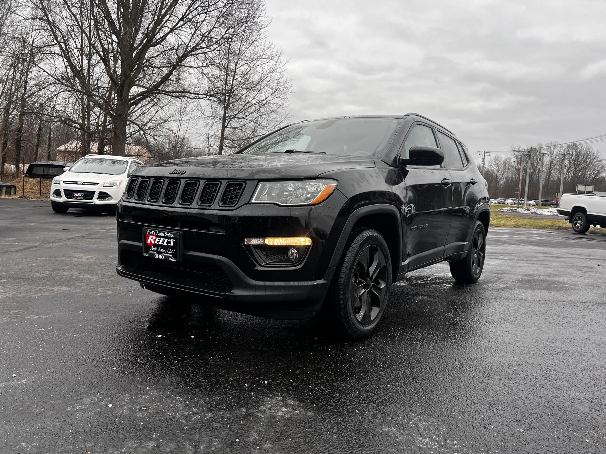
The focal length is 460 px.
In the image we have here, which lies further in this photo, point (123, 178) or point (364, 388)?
point (123, 178)

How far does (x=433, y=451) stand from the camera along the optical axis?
2.05 meters

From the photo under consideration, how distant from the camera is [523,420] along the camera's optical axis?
236cm

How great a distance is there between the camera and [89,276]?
5.38 m

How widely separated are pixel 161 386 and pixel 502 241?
11475mm

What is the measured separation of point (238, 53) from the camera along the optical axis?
1021 inches

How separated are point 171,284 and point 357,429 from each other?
1.61m

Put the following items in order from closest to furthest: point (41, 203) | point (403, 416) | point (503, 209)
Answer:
1. point (403, 416)
2. point (41, 203)
3. point (503, 209)

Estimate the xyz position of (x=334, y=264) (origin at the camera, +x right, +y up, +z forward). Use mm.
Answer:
(214, -252, 3092)

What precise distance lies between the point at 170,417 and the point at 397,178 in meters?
2.46

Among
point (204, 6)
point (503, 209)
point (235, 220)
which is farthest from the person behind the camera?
point (503, 209)

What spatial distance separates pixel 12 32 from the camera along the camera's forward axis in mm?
22875

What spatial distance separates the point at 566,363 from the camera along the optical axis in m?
3.20

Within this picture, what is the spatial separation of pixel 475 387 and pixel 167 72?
23.5 meters

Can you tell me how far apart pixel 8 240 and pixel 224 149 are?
21131mm

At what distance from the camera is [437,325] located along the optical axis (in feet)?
13.1

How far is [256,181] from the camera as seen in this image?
296 centimetres

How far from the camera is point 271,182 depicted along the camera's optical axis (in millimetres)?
2961

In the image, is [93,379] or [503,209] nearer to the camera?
[93,379]

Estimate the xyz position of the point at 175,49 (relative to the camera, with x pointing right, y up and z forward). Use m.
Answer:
(-6.27, 8.73, 22.77)

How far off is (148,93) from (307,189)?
22.6 m

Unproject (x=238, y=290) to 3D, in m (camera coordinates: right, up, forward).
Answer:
(-0.41, -0.40, 2.91)

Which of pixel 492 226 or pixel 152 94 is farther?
pixel 152 94
